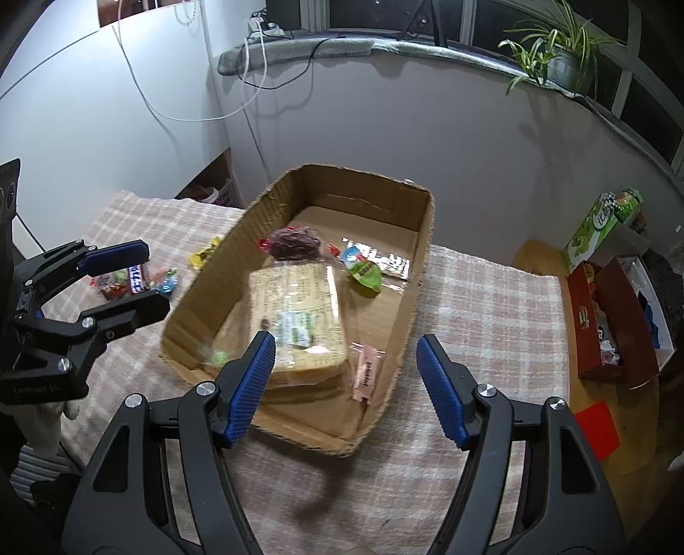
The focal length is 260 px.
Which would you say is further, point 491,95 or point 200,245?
point 491,95

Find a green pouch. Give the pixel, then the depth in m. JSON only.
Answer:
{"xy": [366, 273], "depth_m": 0.247}

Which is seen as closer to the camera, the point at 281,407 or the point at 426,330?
the point at 281,407

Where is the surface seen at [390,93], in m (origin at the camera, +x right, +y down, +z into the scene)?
(0.102, -0.385, 0.477)

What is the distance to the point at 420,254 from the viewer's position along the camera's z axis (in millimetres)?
238

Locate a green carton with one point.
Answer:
(594,231)

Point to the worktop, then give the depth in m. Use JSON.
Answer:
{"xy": [492, 308], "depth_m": 0.243}

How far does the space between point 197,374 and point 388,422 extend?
0.539 ft

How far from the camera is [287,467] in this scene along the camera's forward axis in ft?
0.53

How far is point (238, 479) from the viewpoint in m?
0.15

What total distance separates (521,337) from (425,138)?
488mm

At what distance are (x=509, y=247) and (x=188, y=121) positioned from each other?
97.4cm

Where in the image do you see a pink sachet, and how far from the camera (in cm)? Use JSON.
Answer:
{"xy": [366, 374], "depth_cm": 20.2}

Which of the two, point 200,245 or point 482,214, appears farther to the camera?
point 482,214

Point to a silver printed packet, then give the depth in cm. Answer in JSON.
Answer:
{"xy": [385, 263], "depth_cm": 27.2}

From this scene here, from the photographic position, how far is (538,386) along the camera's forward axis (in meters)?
0.19

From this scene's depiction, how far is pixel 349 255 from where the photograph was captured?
247 mm

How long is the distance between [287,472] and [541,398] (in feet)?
0.79

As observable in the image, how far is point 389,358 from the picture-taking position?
192mm

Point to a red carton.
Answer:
(599, 325)

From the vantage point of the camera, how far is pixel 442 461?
15.8 centimetres

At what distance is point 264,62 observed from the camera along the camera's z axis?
1.536ft

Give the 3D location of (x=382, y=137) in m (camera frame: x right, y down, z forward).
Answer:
(0.093, -0.316, 0.568)
